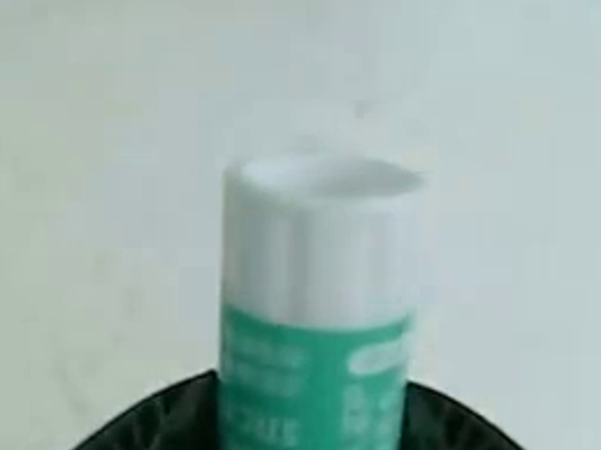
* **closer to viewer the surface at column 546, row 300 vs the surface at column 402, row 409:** the surface at column 402, row 409
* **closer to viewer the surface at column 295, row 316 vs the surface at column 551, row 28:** the surface at column 295, row 316
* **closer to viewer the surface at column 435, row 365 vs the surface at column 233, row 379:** the surface at column 233, row 379
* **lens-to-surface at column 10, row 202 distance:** 33.0 cm
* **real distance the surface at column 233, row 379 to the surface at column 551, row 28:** 35.0 cm
